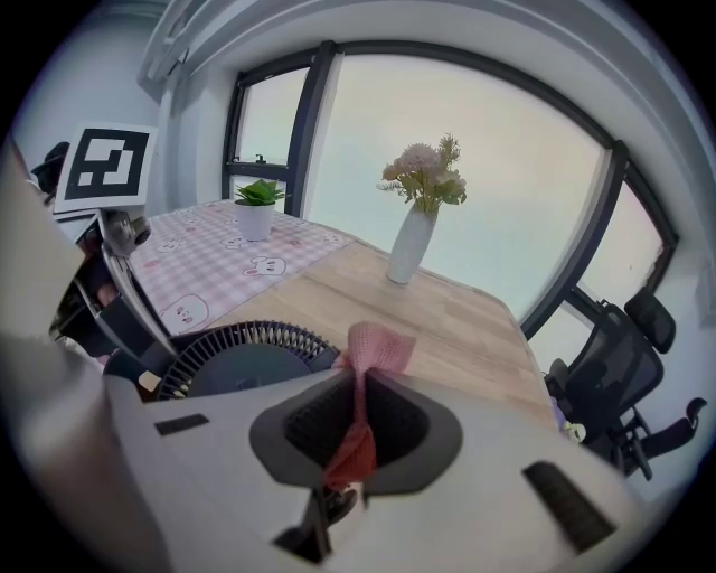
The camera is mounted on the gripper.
The distance between the lens and the surface at column 303, row 162 is 90 cm.
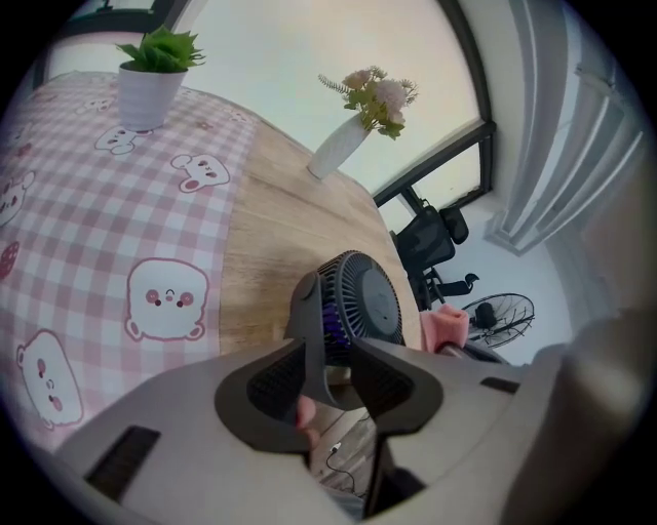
The distance between the lens and the surface at column 358, row 152 is 88 cm.
